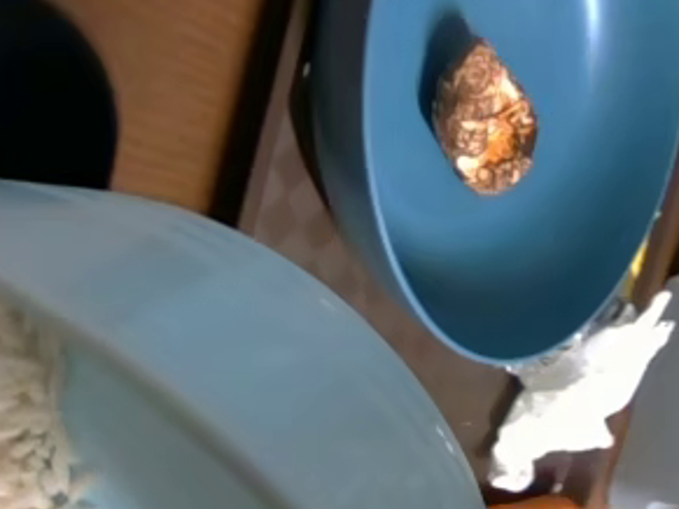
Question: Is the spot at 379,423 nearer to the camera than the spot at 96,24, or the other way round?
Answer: The spot at 379,423.

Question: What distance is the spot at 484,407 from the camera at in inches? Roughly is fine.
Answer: About 14 in.

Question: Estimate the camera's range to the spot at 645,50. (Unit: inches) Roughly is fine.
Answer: About 12 in.

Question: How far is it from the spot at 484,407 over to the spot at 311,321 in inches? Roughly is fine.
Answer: About 11 in.

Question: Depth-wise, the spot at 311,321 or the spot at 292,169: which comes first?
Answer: The spot at 311,321.

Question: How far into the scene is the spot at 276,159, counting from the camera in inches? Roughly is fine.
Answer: About 9 in.

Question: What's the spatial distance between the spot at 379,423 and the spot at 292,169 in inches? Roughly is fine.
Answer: About 7 in.

